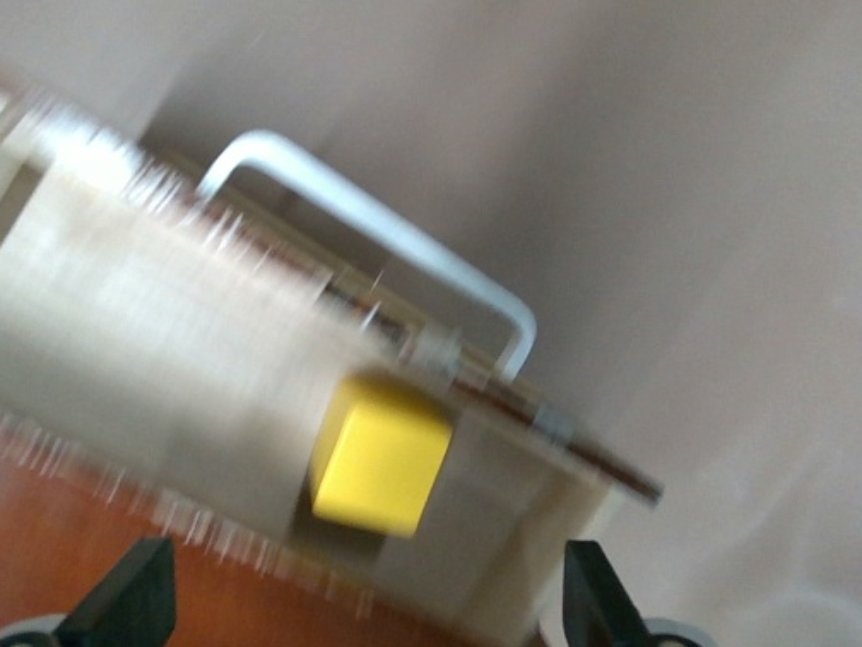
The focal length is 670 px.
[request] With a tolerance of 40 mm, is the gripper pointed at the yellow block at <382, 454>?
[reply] yes
